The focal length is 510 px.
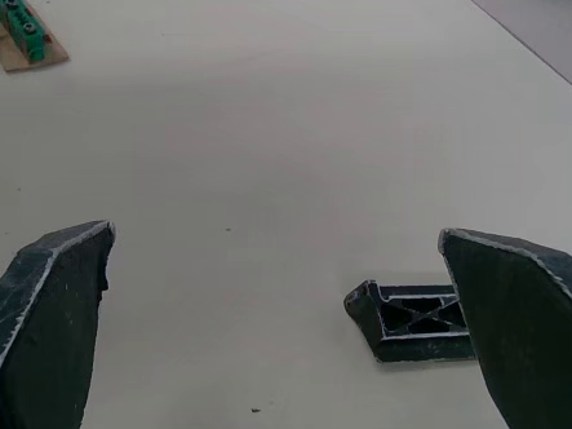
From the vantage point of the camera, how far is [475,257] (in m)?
0.10

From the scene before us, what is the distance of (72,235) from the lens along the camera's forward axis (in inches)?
3.44

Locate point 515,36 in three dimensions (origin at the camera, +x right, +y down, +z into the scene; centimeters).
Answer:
(16.6, -12.8, 37.1)

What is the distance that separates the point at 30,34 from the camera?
0.724 ft

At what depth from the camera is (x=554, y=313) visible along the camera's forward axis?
0.07 m

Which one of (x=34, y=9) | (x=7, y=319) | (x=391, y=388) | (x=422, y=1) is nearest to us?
(x=7, y=319)

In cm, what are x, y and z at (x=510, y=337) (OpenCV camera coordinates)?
(3.5, 1.9, 8.4)

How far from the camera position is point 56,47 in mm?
229

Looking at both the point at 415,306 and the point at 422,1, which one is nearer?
the point at 415,306

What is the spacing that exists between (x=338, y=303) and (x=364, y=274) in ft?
0.06

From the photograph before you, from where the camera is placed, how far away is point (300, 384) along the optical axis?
6.61 inches

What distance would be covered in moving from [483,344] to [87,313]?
2.72 inches

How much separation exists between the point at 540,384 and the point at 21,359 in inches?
2.79

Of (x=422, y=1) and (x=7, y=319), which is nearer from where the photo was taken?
(x=7, y=319)

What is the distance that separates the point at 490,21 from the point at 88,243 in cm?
35.5

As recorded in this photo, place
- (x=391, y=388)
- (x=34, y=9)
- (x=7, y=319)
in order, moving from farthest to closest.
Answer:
(x=34, y=9), (x=391, y=388), (x=7, y=319)

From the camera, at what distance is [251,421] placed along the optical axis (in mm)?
155

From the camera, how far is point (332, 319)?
7.31 inches

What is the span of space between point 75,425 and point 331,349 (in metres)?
0.11

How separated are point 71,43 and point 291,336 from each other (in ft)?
0.56

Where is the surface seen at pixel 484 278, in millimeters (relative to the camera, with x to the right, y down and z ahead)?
(35, 11, 92)

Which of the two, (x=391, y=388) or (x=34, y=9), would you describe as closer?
(x=391, y=388)

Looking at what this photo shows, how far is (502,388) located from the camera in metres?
0.09
